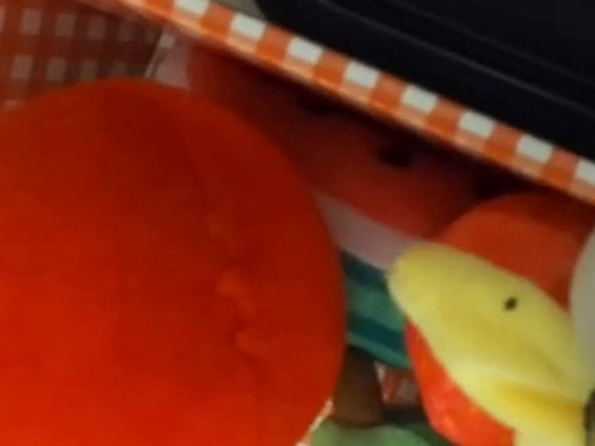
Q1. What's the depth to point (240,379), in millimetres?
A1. Looks like 187 millimetres.

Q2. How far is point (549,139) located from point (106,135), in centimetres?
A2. Close to 9.9 centimetres.

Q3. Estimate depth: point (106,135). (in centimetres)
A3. 19.5 centimetres.

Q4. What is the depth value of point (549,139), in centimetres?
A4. Close to 23.6 centimetres.

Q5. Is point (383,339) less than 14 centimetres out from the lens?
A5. No.

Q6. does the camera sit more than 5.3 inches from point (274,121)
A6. Yes.

